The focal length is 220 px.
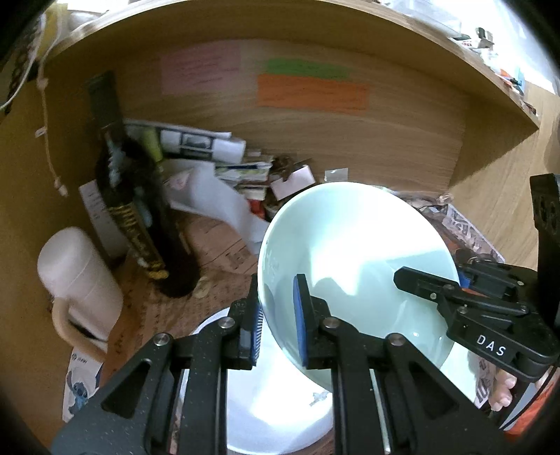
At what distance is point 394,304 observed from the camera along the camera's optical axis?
0.15 m

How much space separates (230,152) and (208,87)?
161 millimetres

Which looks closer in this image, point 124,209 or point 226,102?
point 124,209

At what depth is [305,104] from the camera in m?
0.34

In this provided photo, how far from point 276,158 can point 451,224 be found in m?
0.47

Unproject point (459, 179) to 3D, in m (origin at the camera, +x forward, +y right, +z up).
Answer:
(0.418, 0.481, 0.126)

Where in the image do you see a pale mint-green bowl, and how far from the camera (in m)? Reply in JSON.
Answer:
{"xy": [354, 266], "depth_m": 0.166}

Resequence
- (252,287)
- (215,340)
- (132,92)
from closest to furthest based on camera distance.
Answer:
(215,340) < (252,287) < (132,92)

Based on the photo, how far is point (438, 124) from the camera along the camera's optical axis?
1.173 ft

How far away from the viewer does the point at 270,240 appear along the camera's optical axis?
0.394ft

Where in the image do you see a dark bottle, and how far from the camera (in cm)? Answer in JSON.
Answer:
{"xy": [140, 217], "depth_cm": 18.2}

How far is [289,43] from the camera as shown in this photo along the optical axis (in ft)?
0.86

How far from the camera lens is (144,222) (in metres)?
0.19

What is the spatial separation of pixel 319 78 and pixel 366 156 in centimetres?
19.1

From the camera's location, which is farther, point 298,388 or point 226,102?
point 226,102

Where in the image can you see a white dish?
(277,417)

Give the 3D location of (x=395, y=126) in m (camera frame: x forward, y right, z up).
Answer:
(0.370, 0.242, 0.207)

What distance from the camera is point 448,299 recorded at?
0.317 feet

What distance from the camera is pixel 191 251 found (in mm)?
279
